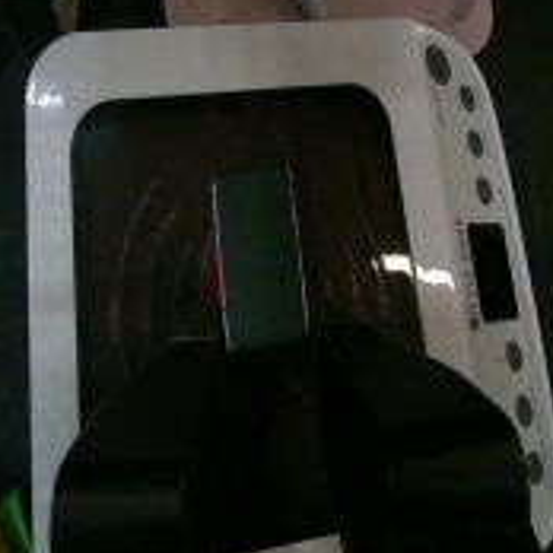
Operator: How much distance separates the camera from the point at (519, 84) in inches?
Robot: 9.7 inches
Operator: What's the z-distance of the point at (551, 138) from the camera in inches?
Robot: 9.7 inches
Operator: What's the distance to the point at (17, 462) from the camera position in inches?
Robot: 6.9 inches
